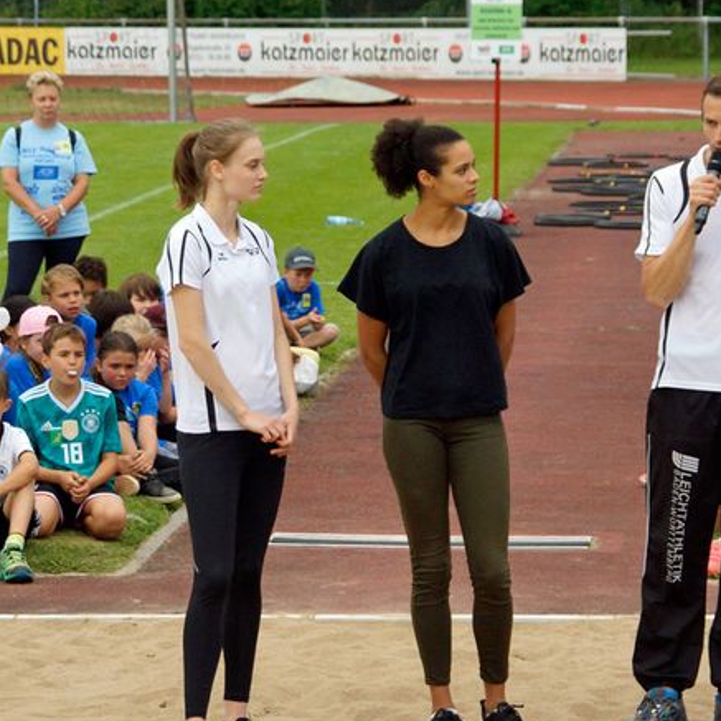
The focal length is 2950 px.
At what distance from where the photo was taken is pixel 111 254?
1128 inches

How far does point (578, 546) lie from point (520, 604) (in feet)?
4.63

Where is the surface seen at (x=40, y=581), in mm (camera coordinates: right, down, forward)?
(-1466, 1012, 13505)

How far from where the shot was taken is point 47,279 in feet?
53.4

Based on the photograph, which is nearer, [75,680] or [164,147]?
[75,680]

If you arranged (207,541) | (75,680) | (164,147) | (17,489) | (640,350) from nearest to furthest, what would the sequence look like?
(207,541)
(75,680)
(17,489)
(640,350)
(164,147)

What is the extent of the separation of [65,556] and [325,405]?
18.7 ft

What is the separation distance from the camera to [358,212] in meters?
33.6

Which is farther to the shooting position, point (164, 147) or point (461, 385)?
point (164, 147)

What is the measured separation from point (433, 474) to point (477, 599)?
1.49 feet

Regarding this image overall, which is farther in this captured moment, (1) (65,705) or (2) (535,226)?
(2) (535,226)

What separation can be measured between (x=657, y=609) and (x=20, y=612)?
360cm

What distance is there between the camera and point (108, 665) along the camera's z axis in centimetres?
1158

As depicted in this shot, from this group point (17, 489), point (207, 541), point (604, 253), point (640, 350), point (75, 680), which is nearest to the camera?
point (207, 541)

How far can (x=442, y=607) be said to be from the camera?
1002cm

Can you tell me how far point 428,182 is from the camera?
979 centimetres

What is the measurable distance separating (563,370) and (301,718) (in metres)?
10.6

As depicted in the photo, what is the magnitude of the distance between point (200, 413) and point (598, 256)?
19.9 m

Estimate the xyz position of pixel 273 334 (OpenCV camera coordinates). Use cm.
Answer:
(-29, -9, 972)

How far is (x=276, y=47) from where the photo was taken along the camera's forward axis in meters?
62.4

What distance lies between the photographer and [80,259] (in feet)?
62.0

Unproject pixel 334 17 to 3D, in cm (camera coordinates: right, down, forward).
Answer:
(-67, -869, 7451)

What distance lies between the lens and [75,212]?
19799 millimetres
